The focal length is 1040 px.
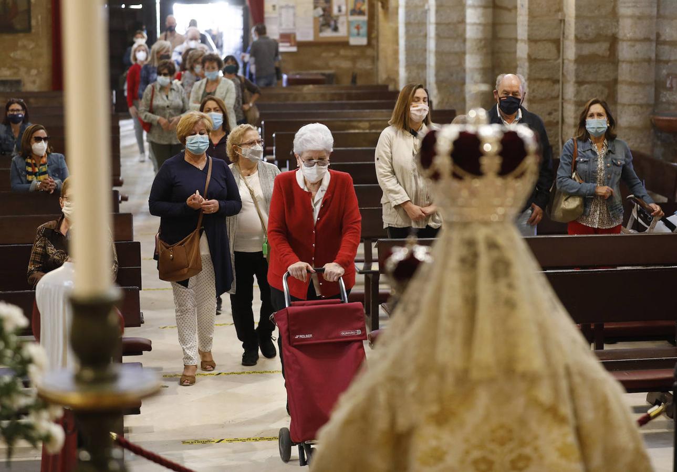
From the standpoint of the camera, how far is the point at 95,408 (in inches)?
57.2

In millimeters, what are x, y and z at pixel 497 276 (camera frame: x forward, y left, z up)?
(2047, -313, -79)

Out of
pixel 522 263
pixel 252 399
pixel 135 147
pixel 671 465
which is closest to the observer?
pixel 522 263

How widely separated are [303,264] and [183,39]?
1365 centimetres

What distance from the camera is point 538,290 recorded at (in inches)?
82.9

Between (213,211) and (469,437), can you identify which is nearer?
(469,437)

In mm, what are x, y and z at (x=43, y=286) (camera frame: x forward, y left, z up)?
(3881, 1103, -188)

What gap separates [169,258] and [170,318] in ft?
6.09

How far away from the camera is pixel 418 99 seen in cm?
587

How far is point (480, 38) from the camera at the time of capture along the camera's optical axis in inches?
525

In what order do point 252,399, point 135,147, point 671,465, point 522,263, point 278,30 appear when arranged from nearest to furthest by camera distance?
1. point 522,263
2. point 671,465
3. point 252,399
4. point 135,147
5. point 278,30

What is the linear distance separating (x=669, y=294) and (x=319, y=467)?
3.54 metres

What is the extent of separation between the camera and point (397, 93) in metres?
15.7

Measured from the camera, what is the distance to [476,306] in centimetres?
206

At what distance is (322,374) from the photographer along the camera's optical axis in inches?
167

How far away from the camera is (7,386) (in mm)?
2400

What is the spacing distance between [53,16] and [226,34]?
558cm

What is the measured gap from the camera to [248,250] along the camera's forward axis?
6031 mm

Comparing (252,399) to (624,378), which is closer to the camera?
(624,378)

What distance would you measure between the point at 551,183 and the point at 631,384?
2408mm

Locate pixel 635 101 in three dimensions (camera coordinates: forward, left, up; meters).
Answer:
(9.63, -2.76, 1.25)

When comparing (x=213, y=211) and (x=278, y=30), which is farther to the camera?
(x=278, y=30)

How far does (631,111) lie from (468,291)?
808cm
